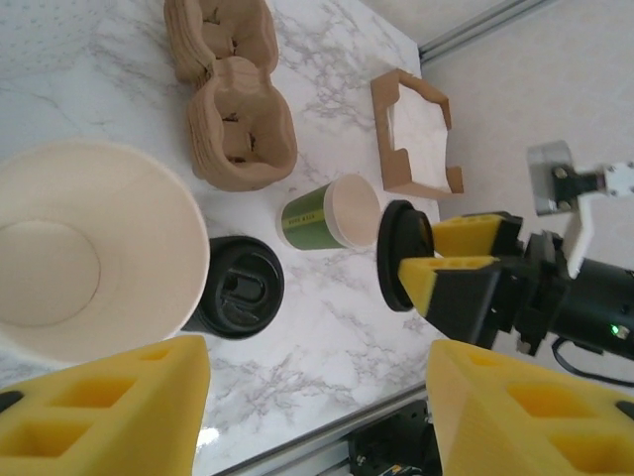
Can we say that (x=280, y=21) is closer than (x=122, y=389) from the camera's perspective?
No

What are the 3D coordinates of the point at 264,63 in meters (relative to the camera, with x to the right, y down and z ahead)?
(-0.055, -0.184, 0.413)

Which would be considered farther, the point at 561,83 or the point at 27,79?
the point at 561,83

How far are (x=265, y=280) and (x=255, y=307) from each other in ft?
0.082

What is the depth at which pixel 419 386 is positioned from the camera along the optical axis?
0.661 meters

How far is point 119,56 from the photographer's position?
38.1cm

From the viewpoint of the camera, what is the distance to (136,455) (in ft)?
0.200

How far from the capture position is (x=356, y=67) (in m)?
0.679

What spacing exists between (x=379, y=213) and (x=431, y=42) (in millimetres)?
646

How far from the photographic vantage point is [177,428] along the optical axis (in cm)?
7.7

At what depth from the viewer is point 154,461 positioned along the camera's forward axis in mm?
67

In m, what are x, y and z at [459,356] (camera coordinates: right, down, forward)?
(0.030, 0.025, 0.080)

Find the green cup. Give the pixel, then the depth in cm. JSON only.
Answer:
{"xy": [315, 216], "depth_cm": 42.9}

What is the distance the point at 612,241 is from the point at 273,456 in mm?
654

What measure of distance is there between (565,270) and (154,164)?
236 mm

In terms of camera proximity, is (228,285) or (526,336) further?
(228,285)

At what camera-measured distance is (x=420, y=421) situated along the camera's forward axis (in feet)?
1.934

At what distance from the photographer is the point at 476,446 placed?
0.068m
